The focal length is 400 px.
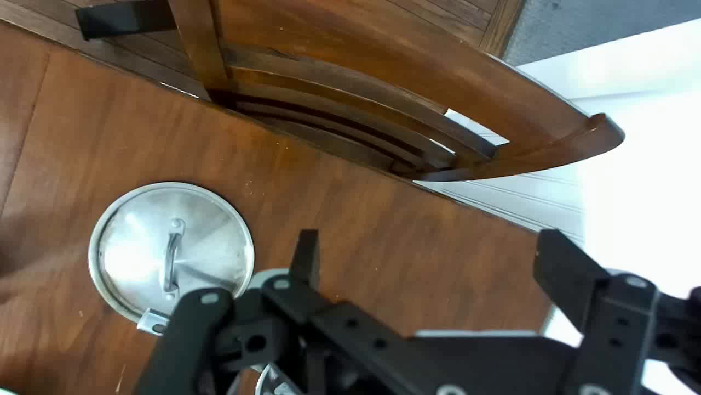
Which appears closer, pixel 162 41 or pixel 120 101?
pixel 120 101

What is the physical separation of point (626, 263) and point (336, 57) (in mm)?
517

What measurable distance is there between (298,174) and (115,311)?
28.9 cm

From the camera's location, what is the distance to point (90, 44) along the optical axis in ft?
3.82

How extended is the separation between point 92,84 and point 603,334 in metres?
0.54

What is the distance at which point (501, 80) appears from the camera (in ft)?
1.25

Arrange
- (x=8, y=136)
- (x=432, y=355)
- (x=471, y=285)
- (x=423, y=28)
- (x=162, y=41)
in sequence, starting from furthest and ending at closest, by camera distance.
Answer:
(x=162, y=41) > (x=471, y=285) > (x=8, y=136) > (x=423, y=28) > (x=432, y=355)

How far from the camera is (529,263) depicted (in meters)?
0.63

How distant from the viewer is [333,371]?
100 mm

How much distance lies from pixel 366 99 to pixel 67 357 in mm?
494

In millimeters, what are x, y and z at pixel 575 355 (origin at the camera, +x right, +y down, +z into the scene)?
(43, 30, 78)

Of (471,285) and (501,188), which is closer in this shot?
(471,285)

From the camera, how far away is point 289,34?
0.36 m

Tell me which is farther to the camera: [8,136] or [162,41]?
[162,41]

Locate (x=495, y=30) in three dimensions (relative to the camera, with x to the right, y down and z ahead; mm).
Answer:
(513, -607, 1450)

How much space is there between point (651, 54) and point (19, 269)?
944 millimetres

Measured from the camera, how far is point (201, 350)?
88 millimetres

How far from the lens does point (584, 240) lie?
2.186ft

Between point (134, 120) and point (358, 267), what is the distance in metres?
0.34

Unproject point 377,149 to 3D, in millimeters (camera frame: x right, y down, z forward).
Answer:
(42, -86, 694)

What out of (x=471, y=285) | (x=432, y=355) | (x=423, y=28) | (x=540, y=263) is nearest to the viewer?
(x=432, y=355)

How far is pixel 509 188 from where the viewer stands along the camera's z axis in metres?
0.89

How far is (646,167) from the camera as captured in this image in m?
0.60
